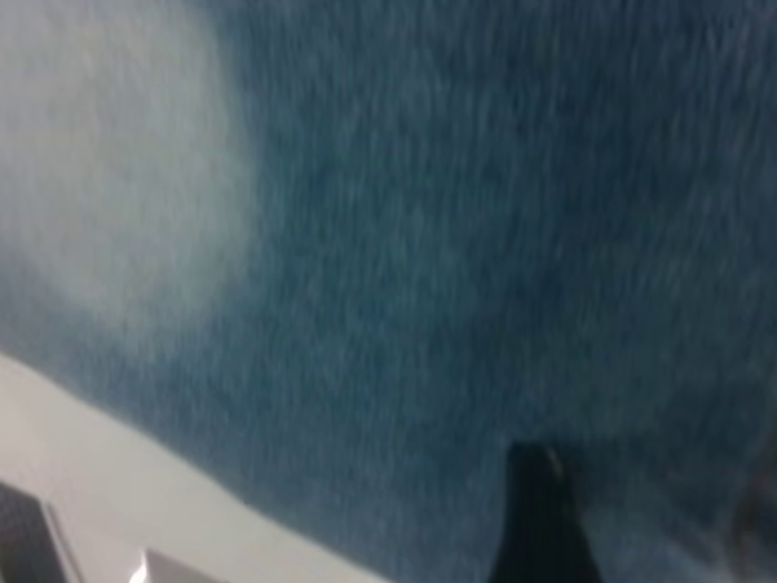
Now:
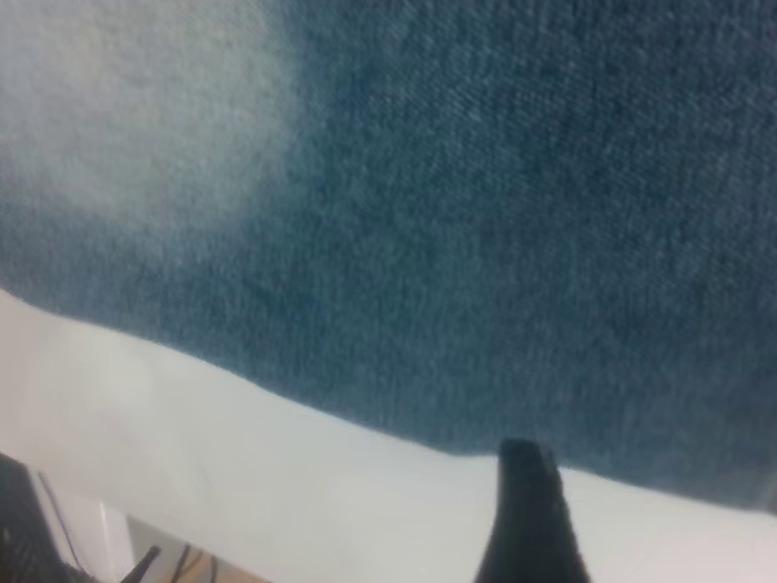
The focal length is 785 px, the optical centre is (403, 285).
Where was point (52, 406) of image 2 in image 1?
out of view
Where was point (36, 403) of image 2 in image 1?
out of view
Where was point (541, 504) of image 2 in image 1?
on the gripper
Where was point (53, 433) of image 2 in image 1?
out of view
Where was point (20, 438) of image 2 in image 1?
out of view
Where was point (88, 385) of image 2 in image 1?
out of view
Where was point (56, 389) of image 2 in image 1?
out of view
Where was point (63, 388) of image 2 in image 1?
out of view
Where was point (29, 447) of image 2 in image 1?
out of view
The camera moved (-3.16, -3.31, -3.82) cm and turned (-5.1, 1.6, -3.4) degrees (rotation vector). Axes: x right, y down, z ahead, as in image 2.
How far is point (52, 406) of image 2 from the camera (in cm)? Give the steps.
Same point in image 1: out of view, so can't triangulate
Depth by eye ≈ 29.7 cm
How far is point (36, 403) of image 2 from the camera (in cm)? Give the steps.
Same point in image 1: out of view, so can't triangulate
Depth by eye ≈ 30.2 cm
